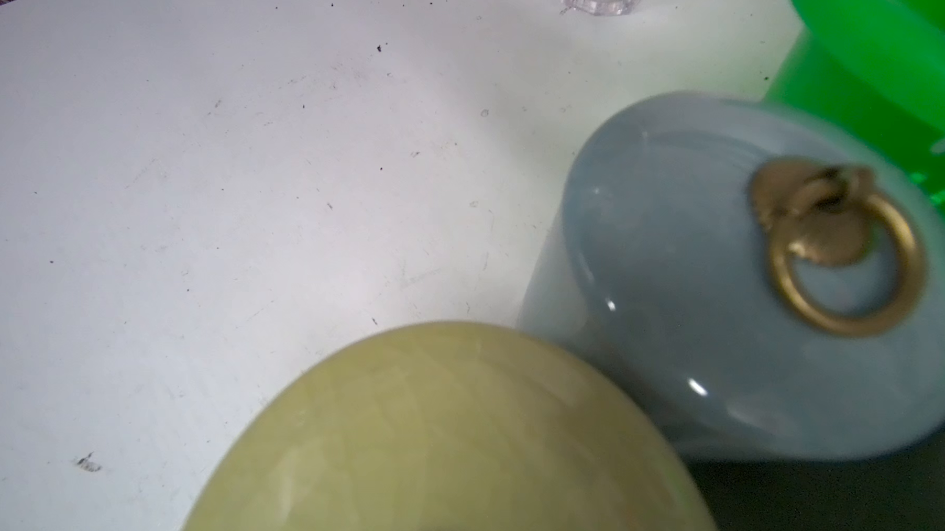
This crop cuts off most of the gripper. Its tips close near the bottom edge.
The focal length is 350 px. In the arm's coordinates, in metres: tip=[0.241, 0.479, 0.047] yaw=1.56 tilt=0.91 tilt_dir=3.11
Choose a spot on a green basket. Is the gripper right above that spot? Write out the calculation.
Green basket: pixel (872, 67)
Going straight down, the gripper lands at: (457, 497)
Gap right in the image ≈ 0.099 m
Gap up in the image ≈ 0.093 m
Image right, in the arm's axes = (cos(yaw), sin(yaw)) = (cos(1.56), sin(1.56)) = (0.011, 1.000)
Image up, in the arm's axes = (-sin(yaw), cos(yaw)) = (-1.000, 0.011)
Move = gap right · image right + gap up · image up = 0.099 · (0.011, 1.000) + 0.093 · (-1.000, 0.011) = (-0.092, 0.100) m
New position = tip + move = (0.241, 0.479) + (-0.092, 0.100) = (0.149, 0.579) m
Length of the move = √((-0.092)² + 0.100²) = 0.136 m
Lined up (within 0.02 m)? 0.136 ≥ 0.02, so no
